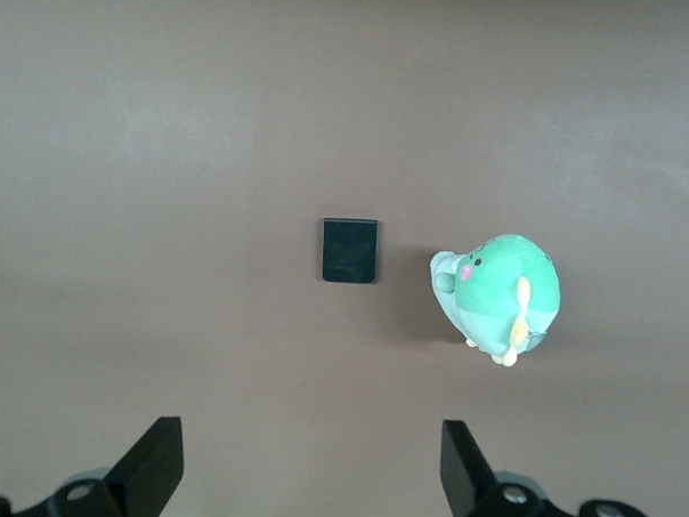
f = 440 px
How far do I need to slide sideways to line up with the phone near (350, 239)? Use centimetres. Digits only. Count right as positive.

2.2

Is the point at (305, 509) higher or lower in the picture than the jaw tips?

Lower.

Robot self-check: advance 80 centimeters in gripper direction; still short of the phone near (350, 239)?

No.

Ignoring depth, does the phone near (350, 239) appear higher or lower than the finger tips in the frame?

Higher.

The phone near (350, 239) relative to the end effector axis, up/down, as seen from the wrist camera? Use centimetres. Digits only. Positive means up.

5.1

